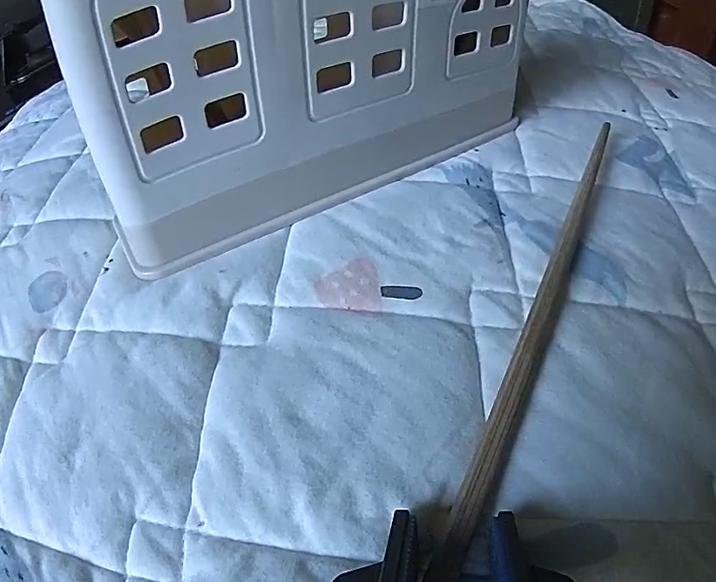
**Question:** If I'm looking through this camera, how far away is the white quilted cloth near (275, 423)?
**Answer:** about 5.7 inches

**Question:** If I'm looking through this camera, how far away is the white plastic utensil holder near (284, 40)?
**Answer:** about 6.4 inches

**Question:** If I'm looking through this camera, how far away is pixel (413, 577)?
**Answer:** about 4.0 inches

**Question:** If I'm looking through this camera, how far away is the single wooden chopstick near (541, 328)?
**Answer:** about 6.3 inches

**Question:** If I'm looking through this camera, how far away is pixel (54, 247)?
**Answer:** about 8.7 inches

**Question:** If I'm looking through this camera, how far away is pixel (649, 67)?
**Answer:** about 12.9 inches

